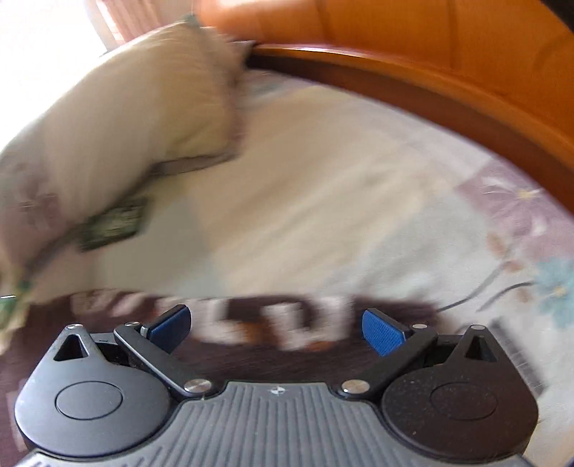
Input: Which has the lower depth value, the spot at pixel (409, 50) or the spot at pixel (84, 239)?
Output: spot at pixel (409, 50)
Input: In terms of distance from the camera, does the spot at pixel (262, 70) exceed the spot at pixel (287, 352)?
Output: Yes
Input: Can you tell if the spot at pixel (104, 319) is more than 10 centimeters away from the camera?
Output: Yes
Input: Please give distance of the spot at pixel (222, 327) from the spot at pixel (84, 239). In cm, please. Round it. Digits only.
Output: 35
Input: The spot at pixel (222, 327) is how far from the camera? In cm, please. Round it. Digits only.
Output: 20
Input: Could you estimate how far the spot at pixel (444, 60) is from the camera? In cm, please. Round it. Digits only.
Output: 20
